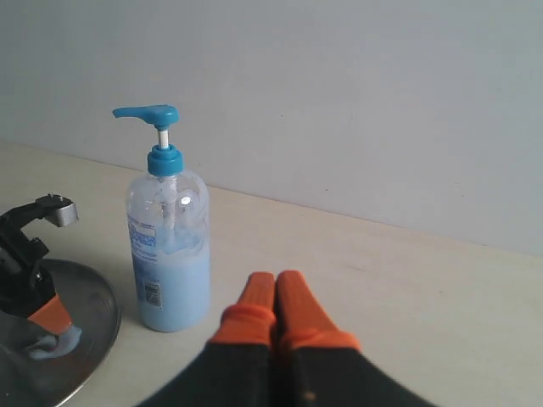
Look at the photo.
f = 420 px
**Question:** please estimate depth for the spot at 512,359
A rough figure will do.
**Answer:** Depth: 0.50 m.

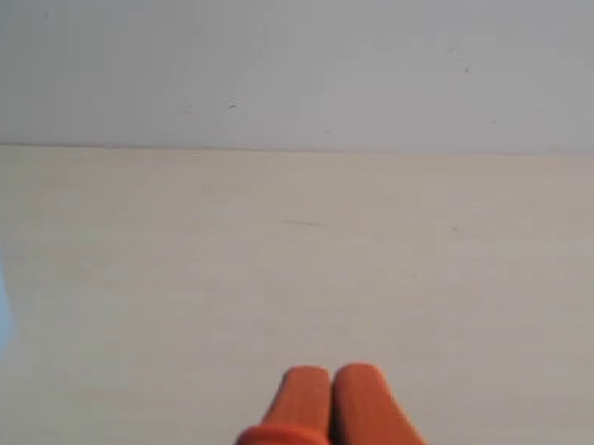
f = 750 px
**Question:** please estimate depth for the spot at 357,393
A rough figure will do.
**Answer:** Depth: 0.11 m.

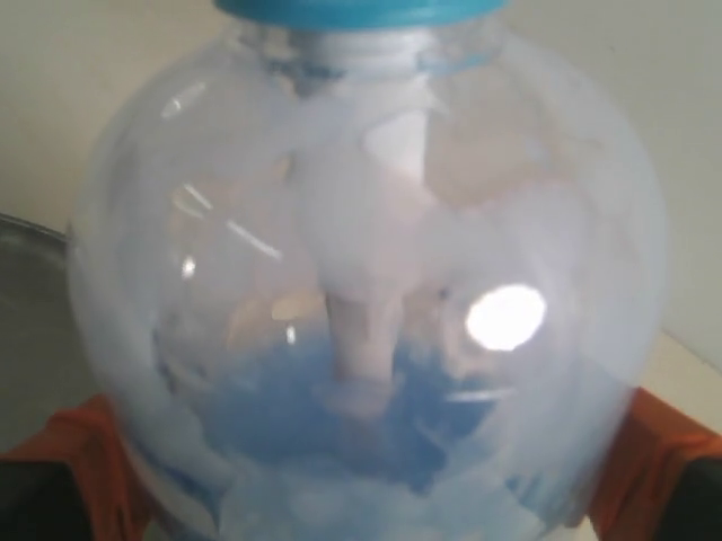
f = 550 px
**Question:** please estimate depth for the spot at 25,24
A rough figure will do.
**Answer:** Depth: 0.43 m.

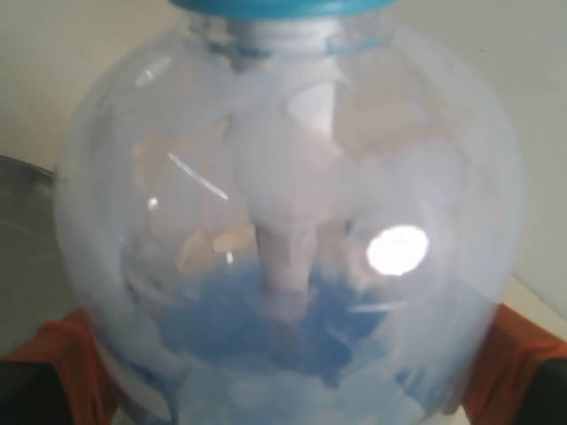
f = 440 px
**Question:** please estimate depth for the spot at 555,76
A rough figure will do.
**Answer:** Depth: 0.35 m.

